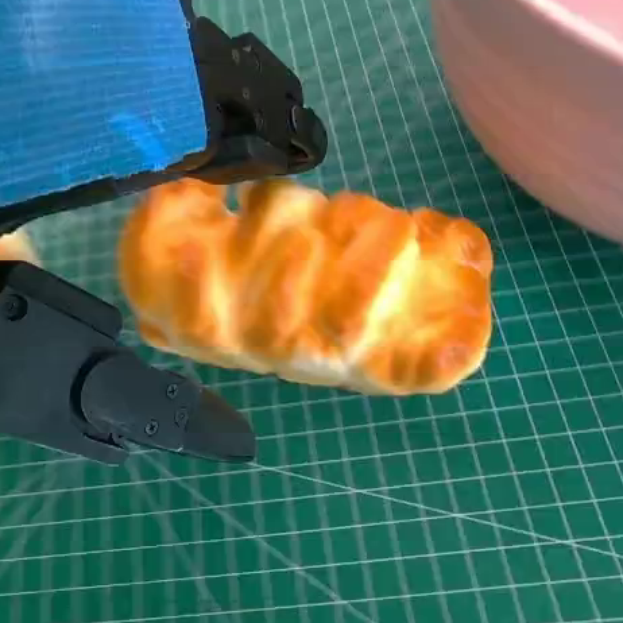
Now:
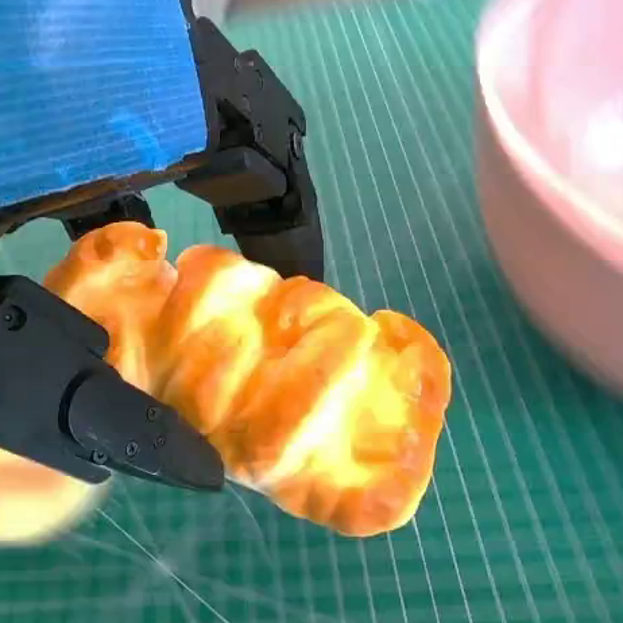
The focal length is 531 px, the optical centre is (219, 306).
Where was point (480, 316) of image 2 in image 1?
[432, 158]
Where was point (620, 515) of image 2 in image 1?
[565, 350]
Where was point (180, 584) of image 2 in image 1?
hidden
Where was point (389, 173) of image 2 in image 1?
[338, 11]
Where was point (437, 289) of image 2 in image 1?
[386, 132]
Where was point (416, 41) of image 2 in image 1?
out of view
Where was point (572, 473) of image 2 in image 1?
[519, 313]
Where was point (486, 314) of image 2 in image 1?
[438, 156]
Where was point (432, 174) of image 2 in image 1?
[386, 9]
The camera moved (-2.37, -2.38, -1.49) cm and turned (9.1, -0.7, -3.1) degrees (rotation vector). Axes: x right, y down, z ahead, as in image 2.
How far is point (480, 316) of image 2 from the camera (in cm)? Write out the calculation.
Match in image 1: (432, 158)
Lens distortion: small
With the camera's turn undone = (432, 158) rotated by (-9.1, 0.7, 3.1) degrees = (439, 257)
Disparity in y = 257 - 316 = -59 px
Pixels from centre = 257 - 306 = -49 px
Depth = (focal length × move down - pixels from centre × move ahead) / disparity = (531 × (-2.38) - (-49) × (-1.49)) / (-59) = (-1263.78 - 73.01) / (-59) = -1336.79 / (-59) = 22.7 cm
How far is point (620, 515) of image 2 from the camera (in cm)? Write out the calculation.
Match in image 1: (565, 350)
Lens distortion: small
With the camera's turn undone = (565, 350) rotated by (-9.1, 0.7, 3.1) degrees = (579, 457)
Disparity in y = 457 - 515 = -58 px
Pixels from centre = 457 - 306 = 151 px
Depth = (focal length × move down - pixels from centre × move ahead) / disparity = (531 × (-2.38) - 151 × (-1.49)) / (-58) = (-1263.78 - (-224.99)) / (-58) = -1038.79 / (-58) = 17.9 cm
